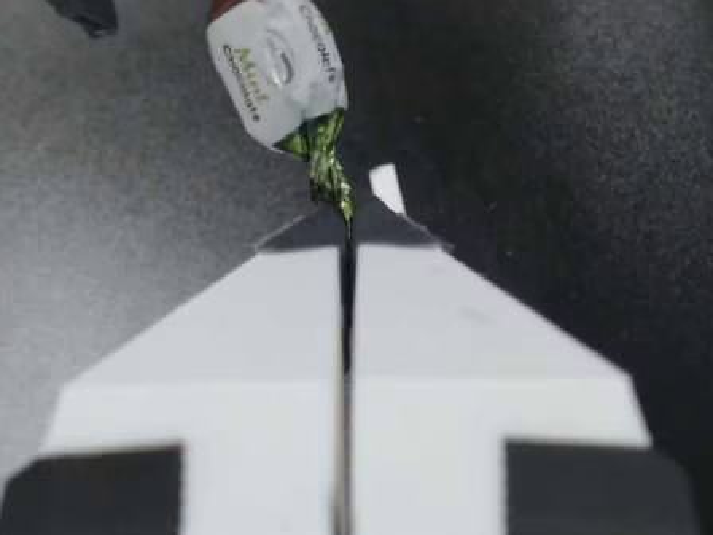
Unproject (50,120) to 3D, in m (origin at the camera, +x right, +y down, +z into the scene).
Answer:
(-0.127, -0.061, 0.419)

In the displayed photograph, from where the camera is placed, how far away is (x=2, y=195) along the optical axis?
16.28 inches

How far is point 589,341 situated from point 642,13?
0.414 ft

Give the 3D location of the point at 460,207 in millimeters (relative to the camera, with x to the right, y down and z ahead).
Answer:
(38, -22, 371)

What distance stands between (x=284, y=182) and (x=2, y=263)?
12.0cm

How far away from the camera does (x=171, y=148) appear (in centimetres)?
40.3

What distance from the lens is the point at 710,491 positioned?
32.8cm

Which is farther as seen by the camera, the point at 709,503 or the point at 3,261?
the point at 3,261

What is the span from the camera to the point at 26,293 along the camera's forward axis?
0.399 metres

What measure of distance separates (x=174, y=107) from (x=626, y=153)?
0.582ft

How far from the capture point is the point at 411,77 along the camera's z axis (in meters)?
0.390

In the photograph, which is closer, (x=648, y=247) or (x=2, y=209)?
(x=648, y=247)

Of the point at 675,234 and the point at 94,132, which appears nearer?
the point at 675,234

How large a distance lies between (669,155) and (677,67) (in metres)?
0.034

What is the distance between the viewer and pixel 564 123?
0.372 metres

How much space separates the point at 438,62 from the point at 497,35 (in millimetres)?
25

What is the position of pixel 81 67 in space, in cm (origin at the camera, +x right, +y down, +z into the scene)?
(-11.5, -8.4, 42.3)

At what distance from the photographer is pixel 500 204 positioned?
369 millimetres

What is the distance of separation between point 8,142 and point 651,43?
0.853 feet

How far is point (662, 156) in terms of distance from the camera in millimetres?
361

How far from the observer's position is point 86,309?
0.391m
